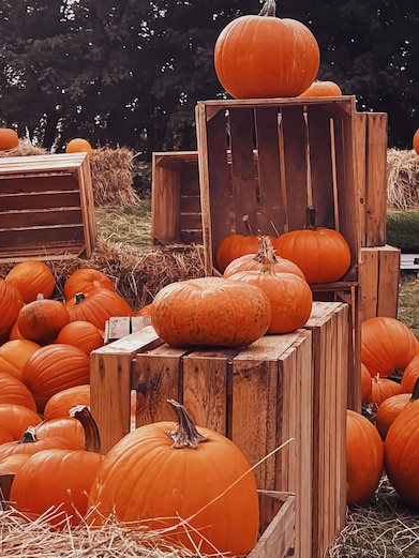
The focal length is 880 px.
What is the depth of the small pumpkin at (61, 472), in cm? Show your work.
Edge pixels: (86, 407), (51, 523)
Actual span ~ 30.0 cm
Apparent span = sqrt((86 - 51)**2 + (523 - 407)**2) = 121 px
Distance = focal length * actual span / apparent span = 880 * 30.0 / 121 = 218.2 cm
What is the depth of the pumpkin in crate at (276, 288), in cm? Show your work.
Edge pixels: (247, 255), (302, 327)
Actual span ~ 27.7 cm
Apparent span = sqrt((302 - 247)**2 + (327 - 255)**2) = 91 px
Distance = focal length * actual span / apparent span = 880 * 27.7 / 91 = 267.9 cm
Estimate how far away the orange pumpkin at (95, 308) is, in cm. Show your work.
Edge pixels: (66, 308), (131, 308)
Actual span ~ 37.1 cm
Apparent span = 131 - 66 = 65 px
Distance = focal length * actual span / apparent span = 880 * 37.1 / 65 = 502.3 cm
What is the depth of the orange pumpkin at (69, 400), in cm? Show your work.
Edge pixels: (43, 412), (90, 394)
Actual span ~ 21.5 cm
Apparent span = sqrt((90 - 43)**2 + (412 - 394)**2) = 50 px
Distance = focal length * actual span / apparent span = 880 * 21.5 / 50 = 378.4 cm
